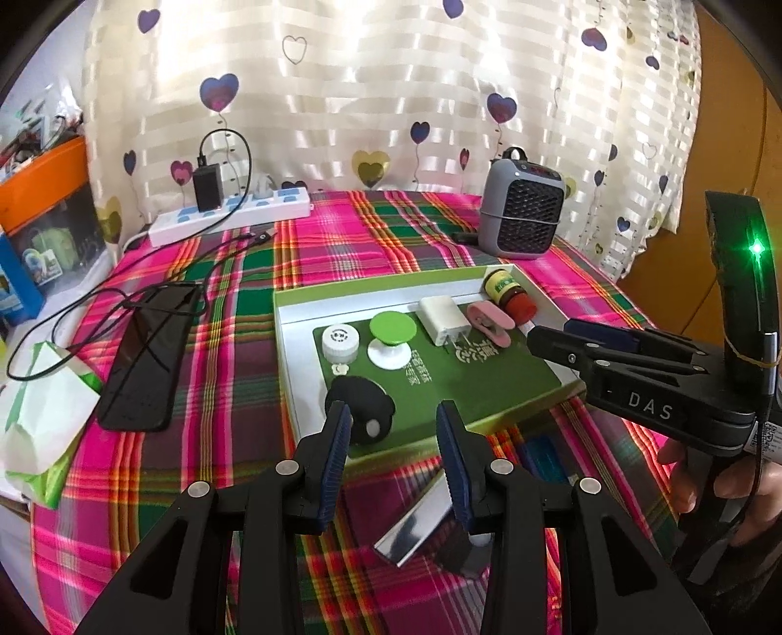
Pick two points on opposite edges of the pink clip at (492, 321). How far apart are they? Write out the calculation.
Physical size ~ 2.6 cm
Edge pixels: (483, 333), (501, 310)
Size in pixels = sqrt((501 - 483)**2 + (333 - 310)**2) = 29 px
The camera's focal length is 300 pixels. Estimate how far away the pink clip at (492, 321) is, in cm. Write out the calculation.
Depth = focal length * physical size / size in pixels = 300 * 2.6 / 29 = 26.9 cm
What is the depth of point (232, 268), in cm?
29.9
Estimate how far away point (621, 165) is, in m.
0.578
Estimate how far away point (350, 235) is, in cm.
37.5
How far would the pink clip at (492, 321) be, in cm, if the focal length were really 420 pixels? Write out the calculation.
Depth = focal length * physical size / size in pixels = 420 * 2.6 / 29 = 37.7 cm
